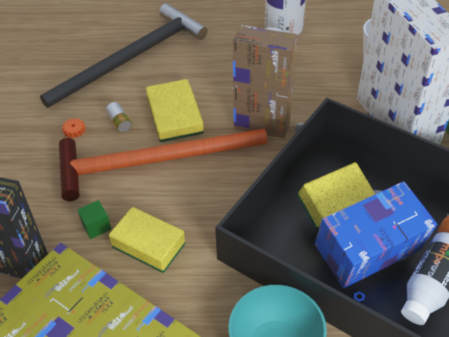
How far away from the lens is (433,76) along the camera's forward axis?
0.89 m

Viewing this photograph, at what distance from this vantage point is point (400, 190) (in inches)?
32.76

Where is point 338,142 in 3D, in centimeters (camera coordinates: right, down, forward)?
(18.3, -4.1, 103.4)

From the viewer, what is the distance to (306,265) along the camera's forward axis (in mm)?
883

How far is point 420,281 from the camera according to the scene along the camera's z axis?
2.546 feet

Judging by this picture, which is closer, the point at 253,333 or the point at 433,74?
the point at 253,333

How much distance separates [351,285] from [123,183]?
1.227 feet

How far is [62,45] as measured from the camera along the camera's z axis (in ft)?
4.01

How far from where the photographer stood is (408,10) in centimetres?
90.5

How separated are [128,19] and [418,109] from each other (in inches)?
24.39

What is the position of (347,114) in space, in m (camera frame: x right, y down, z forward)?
(0.189, -0.084, 0.989)

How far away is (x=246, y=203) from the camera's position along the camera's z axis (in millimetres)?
885

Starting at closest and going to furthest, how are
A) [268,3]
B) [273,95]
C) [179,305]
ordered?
[179,305] < [273,95] < [268,3]

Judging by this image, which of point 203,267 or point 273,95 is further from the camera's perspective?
point 273,95

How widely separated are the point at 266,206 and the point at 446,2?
64.0 centimetres

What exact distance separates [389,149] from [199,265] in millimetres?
344

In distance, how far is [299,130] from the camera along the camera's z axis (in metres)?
0.95
